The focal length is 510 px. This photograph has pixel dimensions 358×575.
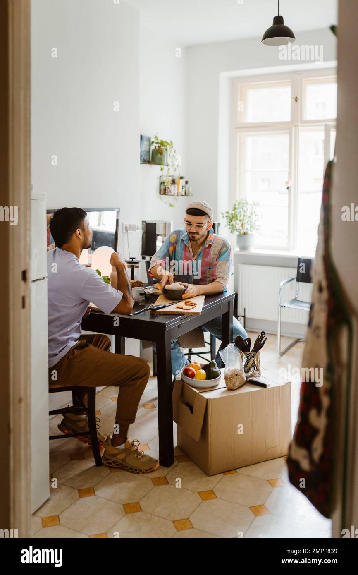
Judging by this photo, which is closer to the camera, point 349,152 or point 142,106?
point 349,152

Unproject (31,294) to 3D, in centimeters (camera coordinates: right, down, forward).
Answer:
(-66, 3, 226)

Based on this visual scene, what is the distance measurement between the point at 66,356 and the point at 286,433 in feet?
4.19

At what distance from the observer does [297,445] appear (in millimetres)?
1140

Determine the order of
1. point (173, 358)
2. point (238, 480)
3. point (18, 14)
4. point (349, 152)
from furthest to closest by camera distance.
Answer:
point (173, 358)
point (238, 480)
point (18, 14)
point (349, 152)

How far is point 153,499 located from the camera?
2.43m

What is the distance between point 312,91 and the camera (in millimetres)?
5145

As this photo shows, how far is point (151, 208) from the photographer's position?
4.86 m

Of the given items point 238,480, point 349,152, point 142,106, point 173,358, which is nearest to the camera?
point 349,152

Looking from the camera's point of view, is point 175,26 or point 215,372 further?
point 175,26

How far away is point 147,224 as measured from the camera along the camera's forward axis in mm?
4391

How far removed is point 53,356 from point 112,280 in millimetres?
598

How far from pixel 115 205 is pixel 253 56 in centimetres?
236

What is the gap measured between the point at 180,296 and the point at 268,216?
275cm

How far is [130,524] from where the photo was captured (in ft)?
7.31

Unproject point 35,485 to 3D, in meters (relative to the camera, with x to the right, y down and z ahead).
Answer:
(-0.66, 0.91, 2.35)

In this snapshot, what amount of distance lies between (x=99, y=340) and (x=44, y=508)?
1022 mm

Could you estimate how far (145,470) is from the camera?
267 cm

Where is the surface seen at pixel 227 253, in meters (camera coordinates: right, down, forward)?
(0.33, -0.24, 3.52)

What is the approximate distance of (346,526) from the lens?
1166 millimetres

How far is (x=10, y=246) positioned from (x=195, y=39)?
4345mm

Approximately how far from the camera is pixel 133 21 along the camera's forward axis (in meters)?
4.04

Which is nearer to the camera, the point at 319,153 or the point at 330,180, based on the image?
the point at 330,180
